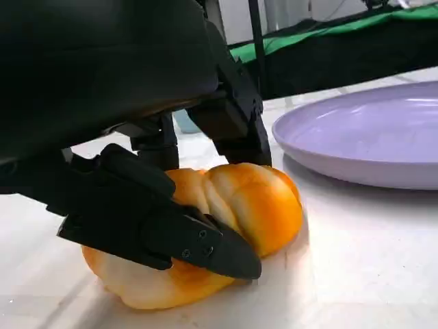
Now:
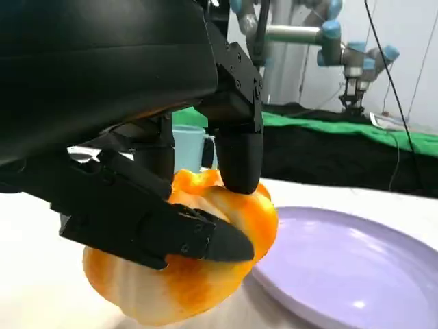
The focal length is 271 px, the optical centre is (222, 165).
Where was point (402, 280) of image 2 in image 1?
out of view
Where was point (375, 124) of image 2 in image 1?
[406, 7]
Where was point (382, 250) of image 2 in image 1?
out of view
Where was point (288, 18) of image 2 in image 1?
out of view
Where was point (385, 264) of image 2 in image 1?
out of view
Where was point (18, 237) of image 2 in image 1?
hidden
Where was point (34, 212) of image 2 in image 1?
hidden
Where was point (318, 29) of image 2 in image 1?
out of view
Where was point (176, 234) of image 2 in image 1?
on the gripper
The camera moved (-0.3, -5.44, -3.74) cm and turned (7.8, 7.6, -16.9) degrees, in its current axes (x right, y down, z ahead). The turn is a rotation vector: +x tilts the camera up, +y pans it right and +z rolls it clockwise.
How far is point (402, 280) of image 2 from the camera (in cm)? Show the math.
Same point in image 1: out of view, so can't triangulate
Depth ≈ 25.0 cm
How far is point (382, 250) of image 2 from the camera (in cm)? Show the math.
Same point in image 1: out of view, so can't triangulate
Depth ≈ 29.4 cm
